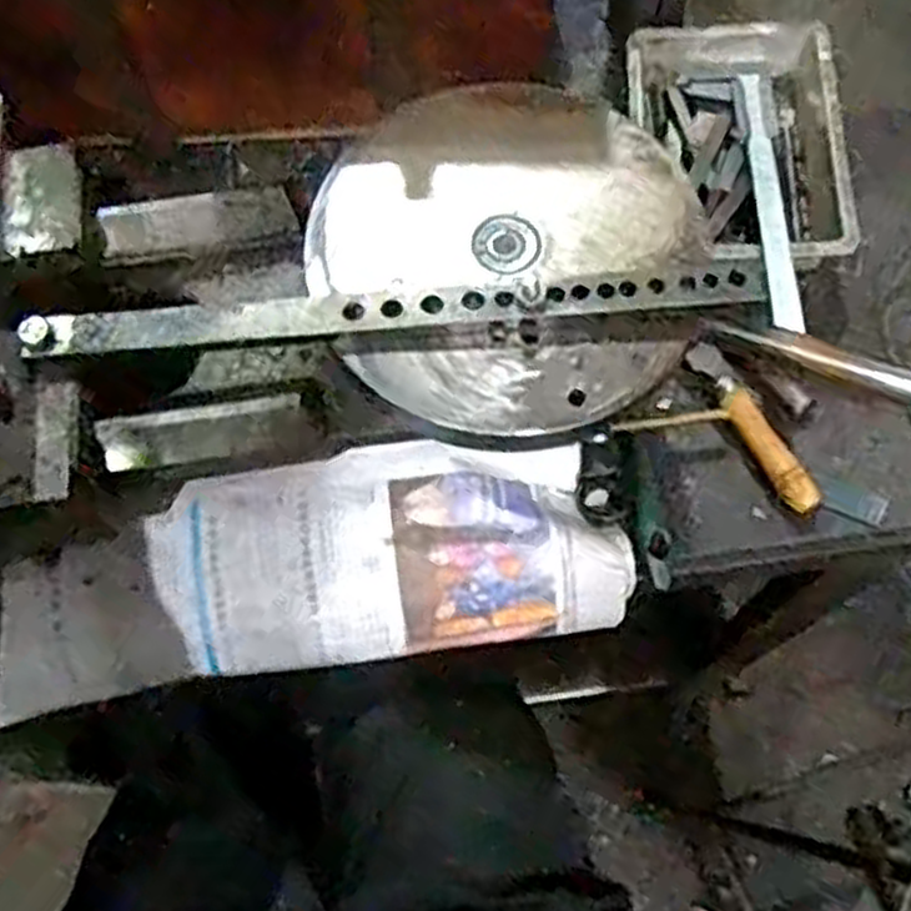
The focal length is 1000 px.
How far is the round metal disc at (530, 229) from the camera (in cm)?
48.0
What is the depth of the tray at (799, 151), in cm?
63.6
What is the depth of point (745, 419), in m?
0.554
